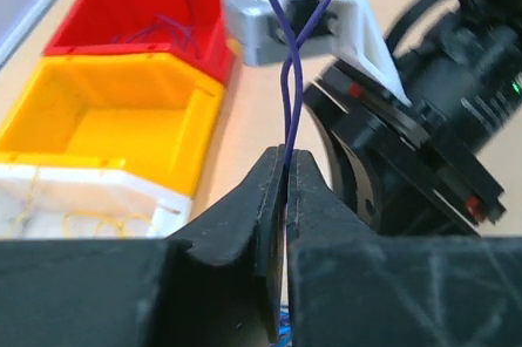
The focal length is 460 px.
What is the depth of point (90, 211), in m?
0.418
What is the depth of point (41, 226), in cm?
42.3
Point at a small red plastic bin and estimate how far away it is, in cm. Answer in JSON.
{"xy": [158, 12], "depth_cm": 53.4}
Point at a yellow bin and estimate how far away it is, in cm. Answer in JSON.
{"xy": [135, 114], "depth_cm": 48.7}
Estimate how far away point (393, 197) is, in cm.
20.4
